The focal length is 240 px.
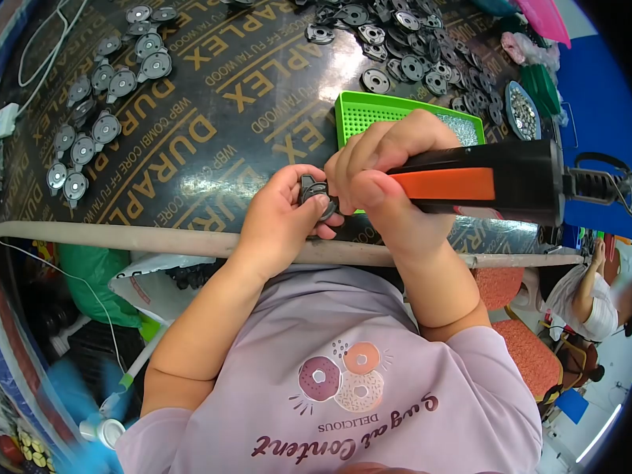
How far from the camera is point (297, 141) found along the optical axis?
285 mm

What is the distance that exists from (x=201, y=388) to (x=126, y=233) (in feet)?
0.748

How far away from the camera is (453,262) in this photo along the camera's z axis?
21.7 cm

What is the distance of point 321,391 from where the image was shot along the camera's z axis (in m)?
0.191

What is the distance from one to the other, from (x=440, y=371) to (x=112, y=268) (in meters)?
1.157

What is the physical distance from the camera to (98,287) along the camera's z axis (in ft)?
2.236

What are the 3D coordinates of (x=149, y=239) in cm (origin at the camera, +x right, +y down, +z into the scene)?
(-21.4, 0.2, 26.3)

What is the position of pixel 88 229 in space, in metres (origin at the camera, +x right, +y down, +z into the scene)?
(-0.338, -0.013, 0.243)

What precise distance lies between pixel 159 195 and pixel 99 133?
136mm

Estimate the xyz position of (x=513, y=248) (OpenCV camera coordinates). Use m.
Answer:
(0.425, 0.022, 0.391)

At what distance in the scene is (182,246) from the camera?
0.272 meters

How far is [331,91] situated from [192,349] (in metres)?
0.369

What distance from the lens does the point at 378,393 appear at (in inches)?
7.34

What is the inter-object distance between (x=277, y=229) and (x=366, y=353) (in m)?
0.151

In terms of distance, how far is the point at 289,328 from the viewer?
27.8 cm

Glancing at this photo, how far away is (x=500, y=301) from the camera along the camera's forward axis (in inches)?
31.89

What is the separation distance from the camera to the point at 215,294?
0.741 feet

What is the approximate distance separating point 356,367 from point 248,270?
141 mm
